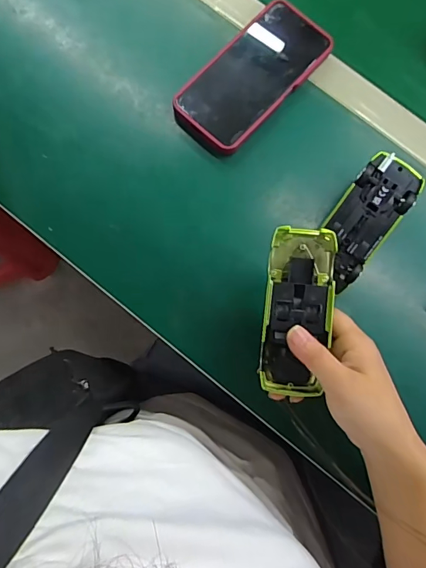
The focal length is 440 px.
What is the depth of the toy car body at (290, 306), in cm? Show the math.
Edges: (305, 228), (289, 397)
Physical size ≈ 13.7 cm
Size in pixels = sqrt((305 - 289)^2 + (397 - 228)^2) = 170 px
Depth = focal length * physical size / size in pixels = 440 * 13.7 / 170 = 35.5 cm
